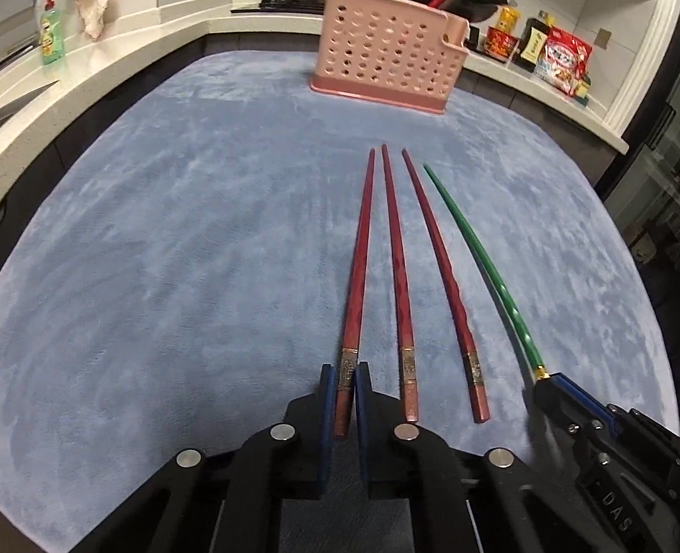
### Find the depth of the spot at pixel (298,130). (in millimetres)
265

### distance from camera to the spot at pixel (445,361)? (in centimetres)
15.7

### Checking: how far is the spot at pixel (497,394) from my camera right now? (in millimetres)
150

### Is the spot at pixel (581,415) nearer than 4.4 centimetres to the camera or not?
No

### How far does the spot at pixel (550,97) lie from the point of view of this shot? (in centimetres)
59.2

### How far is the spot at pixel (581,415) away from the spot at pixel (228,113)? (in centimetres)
37.5

